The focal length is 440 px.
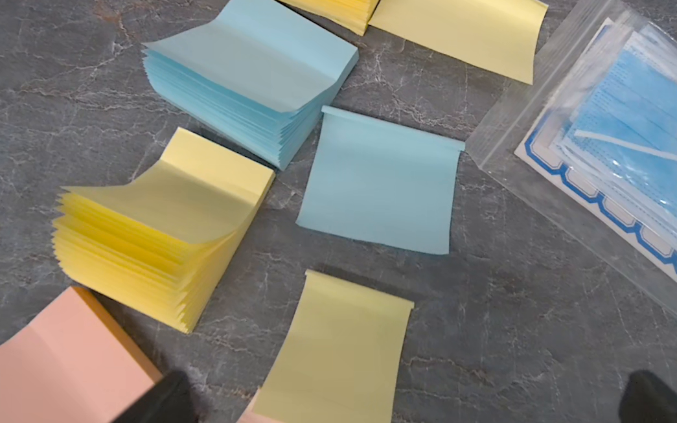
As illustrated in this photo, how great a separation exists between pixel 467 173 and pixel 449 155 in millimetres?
14

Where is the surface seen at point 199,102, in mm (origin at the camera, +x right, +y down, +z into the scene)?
(-68, -53, 230)

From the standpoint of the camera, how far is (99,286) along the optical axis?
0.199 metres

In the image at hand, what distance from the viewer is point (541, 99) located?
251mm

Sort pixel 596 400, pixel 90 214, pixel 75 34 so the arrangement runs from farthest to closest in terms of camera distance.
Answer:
pixel 75 34, pixel 596 400, pixel 90 214

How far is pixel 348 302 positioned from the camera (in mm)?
219

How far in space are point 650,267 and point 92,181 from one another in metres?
0.295

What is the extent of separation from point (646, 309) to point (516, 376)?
7.9 cm

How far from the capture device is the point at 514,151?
242mm

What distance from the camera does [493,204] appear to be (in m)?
0.236

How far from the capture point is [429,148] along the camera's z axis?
0.785 ft

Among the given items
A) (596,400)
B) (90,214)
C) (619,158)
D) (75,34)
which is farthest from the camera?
(75,34)

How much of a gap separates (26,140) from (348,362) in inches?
7.79

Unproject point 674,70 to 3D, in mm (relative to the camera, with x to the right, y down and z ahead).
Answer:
(219, -84, 246)

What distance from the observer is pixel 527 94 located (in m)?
0.253

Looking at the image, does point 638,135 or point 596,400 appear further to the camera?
point 638,135

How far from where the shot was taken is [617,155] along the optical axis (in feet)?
0.763

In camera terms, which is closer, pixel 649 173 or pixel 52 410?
pixel 52 410

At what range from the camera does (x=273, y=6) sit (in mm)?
257

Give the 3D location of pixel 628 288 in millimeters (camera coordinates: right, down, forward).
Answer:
(156, 39, 221)

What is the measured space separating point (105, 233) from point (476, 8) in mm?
234

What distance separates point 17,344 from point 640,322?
0.942 ft

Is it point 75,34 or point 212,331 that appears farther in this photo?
point 75,34
